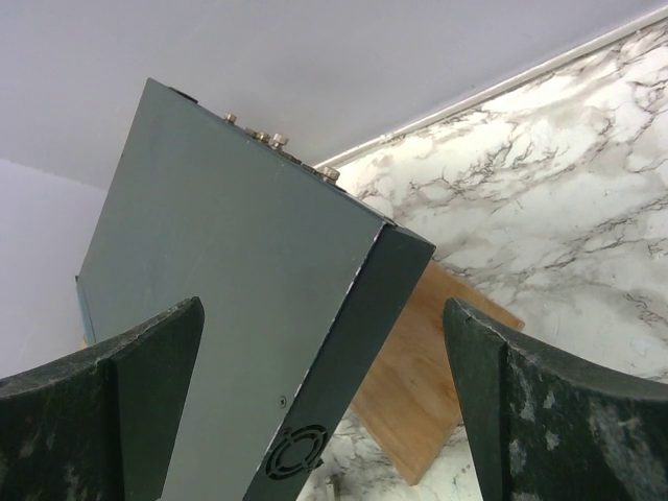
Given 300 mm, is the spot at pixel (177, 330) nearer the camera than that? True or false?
True.
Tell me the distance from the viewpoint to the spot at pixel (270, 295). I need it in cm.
21.8 cm.
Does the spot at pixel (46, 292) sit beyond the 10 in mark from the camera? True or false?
True.
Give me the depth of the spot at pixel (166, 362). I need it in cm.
11.9 cm.
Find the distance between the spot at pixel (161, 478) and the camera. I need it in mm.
115 mm.
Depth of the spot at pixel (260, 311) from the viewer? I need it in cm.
22.2 cm.
